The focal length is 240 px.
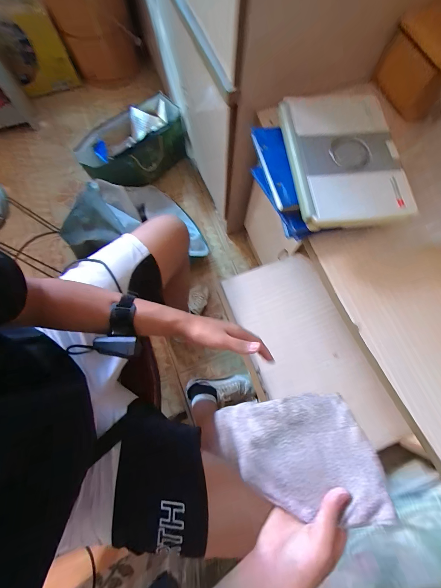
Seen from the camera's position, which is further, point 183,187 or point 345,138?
point 183,187

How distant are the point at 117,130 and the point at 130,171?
17.3cm

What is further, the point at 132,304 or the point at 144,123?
the point at 144,123

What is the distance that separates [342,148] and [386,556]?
0.80m

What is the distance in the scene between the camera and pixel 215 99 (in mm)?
953

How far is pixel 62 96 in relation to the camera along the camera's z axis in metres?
1.50

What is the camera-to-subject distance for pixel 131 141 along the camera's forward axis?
1.05m

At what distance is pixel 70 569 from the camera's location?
2.324 ft

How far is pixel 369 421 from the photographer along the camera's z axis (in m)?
0.59

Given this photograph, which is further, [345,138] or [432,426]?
[345,138]

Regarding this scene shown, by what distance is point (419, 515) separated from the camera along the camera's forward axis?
47.7 cm

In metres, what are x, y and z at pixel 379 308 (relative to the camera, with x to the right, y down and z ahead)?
(0.329, 0.030, 0.491)

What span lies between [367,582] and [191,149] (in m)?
1.57

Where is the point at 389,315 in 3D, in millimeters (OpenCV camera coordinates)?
(346, 45, 485)

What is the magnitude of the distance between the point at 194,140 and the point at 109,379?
3.820 ft

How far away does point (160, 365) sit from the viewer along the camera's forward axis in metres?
1.04

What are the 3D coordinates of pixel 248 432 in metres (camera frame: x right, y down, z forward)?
(0.039, 0.193, 0.331)

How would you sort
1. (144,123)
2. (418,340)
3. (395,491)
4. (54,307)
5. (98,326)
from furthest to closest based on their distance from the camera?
(144,123) > (395,491) > (418,340) > (98,326) > (54,307)

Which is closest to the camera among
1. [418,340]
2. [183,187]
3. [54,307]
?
[54,307]

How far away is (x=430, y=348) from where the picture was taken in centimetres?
45.8

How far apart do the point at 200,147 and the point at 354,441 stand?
135.3cm

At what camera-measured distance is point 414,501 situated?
19.49 inches

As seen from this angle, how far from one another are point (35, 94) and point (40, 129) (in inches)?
17.86
